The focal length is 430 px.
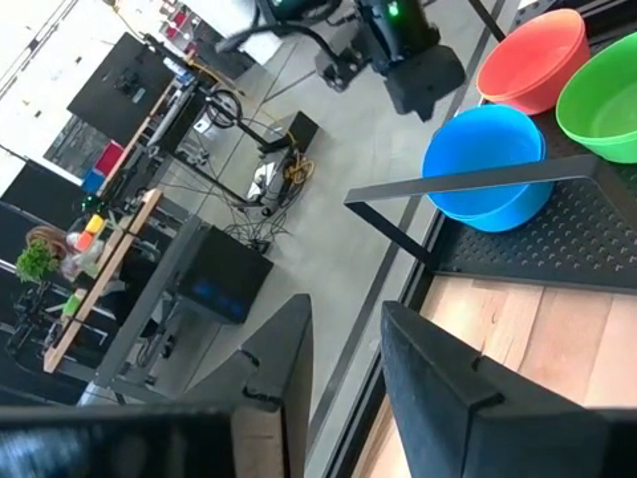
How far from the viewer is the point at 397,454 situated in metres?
0.408

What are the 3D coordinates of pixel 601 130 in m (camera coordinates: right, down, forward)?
(0.269, -0.103, 0.412)

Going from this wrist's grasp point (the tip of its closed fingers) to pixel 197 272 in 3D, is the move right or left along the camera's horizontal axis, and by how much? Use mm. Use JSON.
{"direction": "left", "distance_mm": 740}

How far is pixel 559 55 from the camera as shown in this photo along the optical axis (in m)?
0.469

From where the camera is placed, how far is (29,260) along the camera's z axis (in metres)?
2.538

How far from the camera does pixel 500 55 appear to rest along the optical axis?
0.535 meters

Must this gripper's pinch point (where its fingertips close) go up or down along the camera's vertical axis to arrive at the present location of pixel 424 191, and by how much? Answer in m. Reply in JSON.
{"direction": "up", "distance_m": 0.056}

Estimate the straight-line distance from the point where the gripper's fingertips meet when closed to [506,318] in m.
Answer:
0.337

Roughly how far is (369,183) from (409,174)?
30.8 centimetres

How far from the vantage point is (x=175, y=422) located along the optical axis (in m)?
0.035

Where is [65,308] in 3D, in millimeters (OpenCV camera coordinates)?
(-1628, 449, 2710)

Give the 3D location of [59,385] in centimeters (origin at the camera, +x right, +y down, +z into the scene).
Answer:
(-235.7, 133.2, 380.6)

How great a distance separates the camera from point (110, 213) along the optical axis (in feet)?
9.962

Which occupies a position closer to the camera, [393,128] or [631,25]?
[631,25]

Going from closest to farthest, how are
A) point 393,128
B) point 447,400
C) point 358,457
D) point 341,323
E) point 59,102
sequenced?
point 447,400, point 358,457, point 341,323, point 393,128, point 59,102

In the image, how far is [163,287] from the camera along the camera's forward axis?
2709mm

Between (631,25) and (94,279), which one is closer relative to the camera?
(631,25)

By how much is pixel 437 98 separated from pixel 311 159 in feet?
9.671

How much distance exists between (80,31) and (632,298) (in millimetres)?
4726

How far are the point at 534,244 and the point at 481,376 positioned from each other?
1.287ft

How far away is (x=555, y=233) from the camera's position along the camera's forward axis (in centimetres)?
40.5

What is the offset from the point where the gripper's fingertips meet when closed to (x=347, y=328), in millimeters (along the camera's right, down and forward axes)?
(120, 383, 1825)

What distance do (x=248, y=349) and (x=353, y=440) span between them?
0.410 meters

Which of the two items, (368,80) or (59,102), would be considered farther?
(59,102)

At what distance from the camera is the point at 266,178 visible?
3317mm

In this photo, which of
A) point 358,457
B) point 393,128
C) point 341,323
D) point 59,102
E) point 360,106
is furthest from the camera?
point 59,102

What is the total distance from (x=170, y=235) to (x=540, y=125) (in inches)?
109.81
